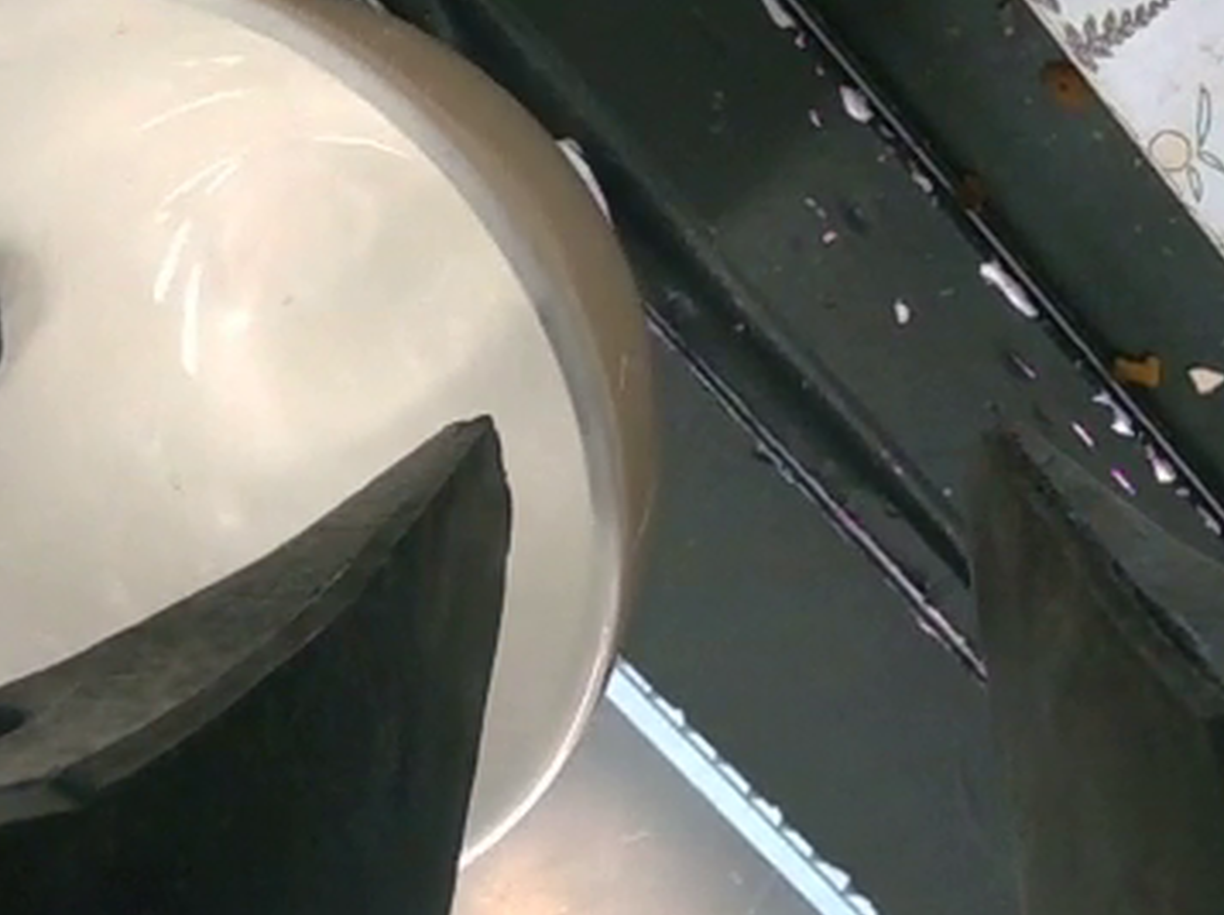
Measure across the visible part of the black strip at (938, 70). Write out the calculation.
Actual size ≈ 3.2 cm
Edges: (891, 107), (1020, 6)
Size in the image = √((1020 − 891)² + (107 − 6)²) = 164 px
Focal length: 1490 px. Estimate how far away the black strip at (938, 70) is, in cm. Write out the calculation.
Distance from the camera = focal length × actual size ÷ size in the image = 1490 × 3.2 ÷ 164 = 29.1 cm
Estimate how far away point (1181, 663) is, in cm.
8.5
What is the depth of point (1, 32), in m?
0.161
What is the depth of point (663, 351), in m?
0.302
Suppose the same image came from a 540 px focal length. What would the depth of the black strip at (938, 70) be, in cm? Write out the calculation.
Distance from the camera = focal length × actual size ÷ size in the image = 540 × 3.2 ÷ 164 = 10.5 cm
